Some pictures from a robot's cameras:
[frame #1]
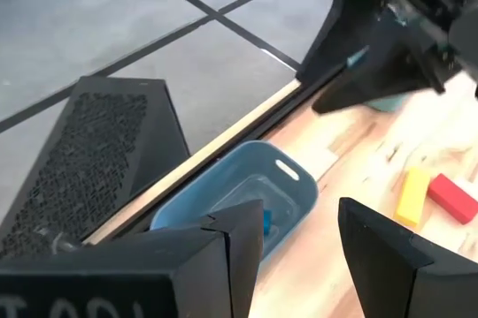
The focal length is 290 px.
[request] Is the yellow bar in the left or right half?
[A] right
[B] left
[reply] A
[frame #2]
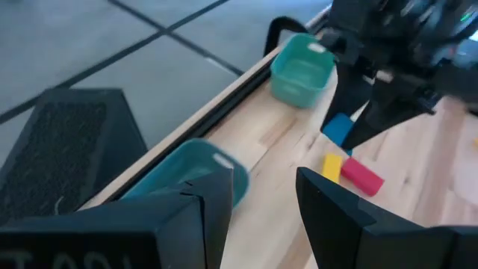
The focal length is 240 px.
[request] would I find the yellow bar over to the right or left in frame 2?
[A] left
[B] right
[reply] B
